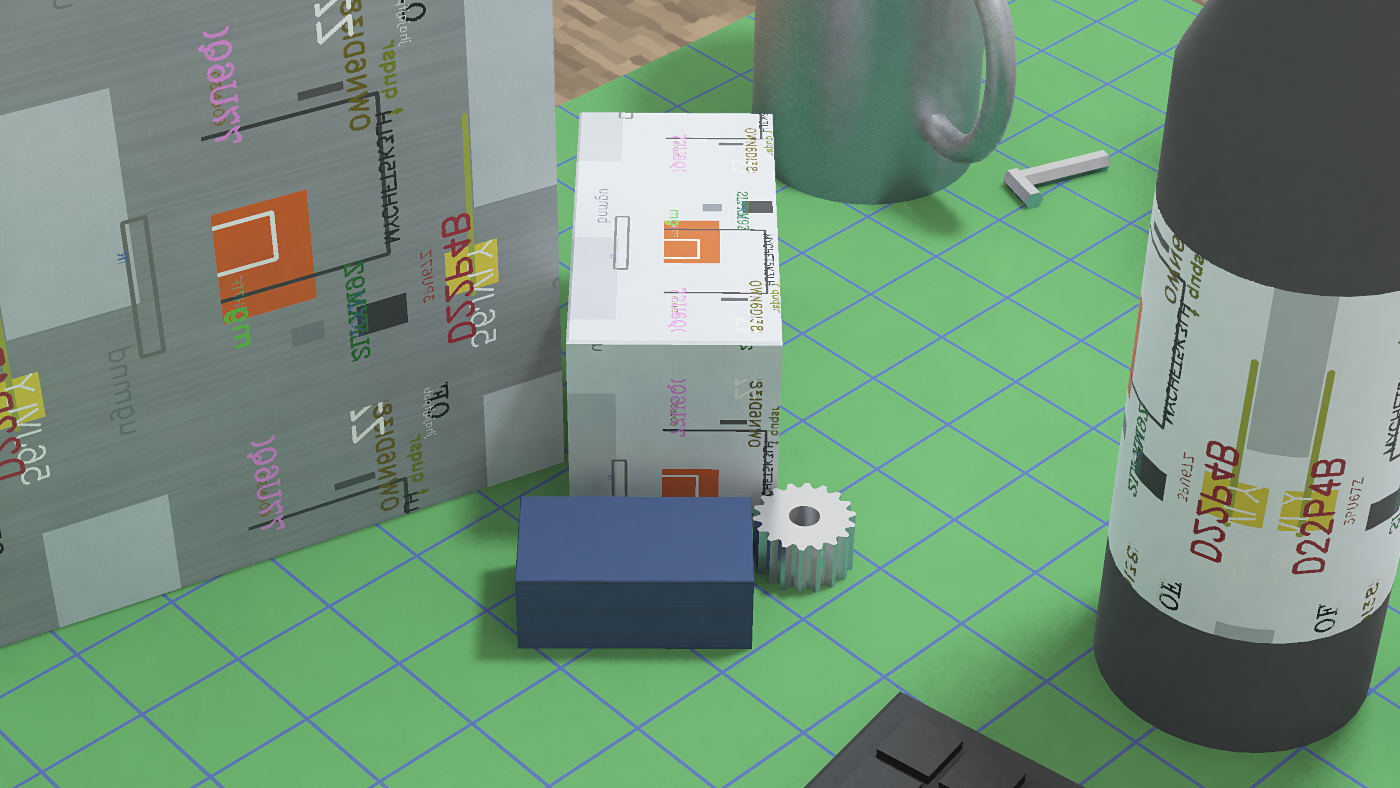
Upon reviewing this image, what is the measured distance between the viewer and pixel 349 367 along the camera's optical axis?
0.750 meters

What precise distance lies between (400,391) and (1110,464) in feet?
0.704

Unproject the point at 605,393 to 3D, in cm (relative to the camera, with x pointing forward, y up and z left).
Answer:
(76.0, 0.0, 2.6)

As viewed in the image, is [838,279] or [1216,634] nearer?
[1216,634]

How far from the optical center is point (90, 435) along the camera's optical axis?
2.363ft

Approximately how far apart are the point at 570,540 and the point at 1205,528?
0.175 meters

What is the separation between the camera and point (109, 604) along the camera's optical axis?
75.6cm

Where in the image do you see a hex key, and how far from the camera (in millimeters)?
[1052,175], 929 millimeters

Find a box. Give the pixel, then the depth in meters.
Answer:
[674, 307], 0.761 meters

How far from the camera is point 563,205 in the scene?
3.015ft

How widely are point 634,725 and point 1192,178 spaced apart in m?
0.213

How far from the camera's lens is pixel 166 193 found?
68.9 centimetres

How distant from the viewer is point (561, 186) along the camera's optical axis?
3.044 ft

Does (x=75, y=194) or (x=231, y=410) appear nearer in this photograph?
(x=75, y=194)

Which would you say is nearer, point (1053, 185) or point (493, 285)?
point (493, 285)

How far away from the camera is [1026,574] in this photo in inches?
30.52

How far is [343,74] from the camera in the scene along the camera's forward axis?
2.279 feet

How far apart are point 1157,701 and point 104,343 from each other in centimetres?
29.3

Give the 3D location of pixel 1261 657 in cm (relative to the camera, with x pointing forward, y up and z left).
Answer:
(69.9, -6.8, -14.5)
